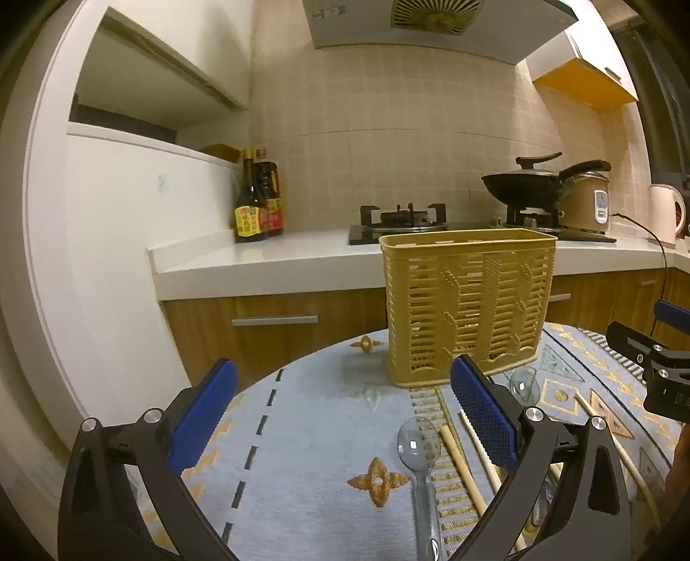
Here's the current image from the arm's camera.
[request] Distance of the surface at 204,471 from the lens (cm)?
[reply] 16.1 centimetres
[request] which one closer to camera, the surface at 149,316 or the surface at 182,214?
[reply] The surface at 149,316
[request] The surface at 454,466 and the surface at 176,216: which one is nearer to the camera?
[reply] The surface at 454,466
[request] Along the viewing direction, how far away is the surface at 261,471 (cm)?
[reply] 16.9 centimetres
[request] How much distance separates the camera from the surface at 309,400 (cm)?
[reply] 25.5 centimetres
